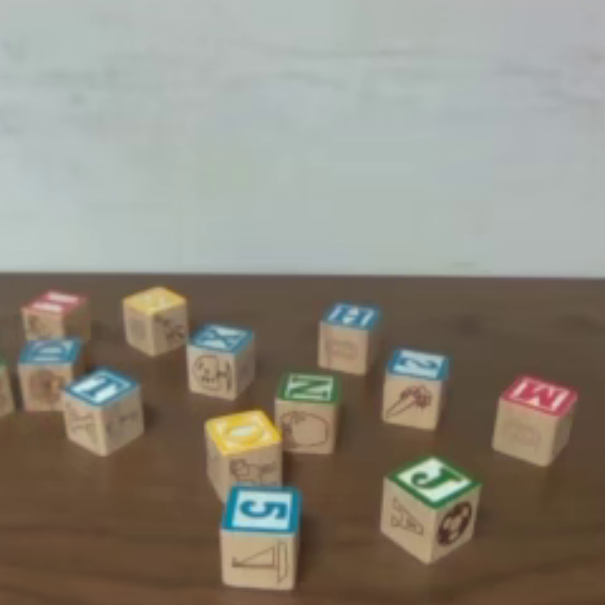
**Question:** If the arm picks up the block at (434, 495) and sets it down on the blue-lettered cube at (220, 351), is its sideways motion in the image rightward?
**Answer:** no

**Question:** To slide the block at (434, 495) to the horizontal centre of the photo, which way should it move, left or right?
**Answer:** left

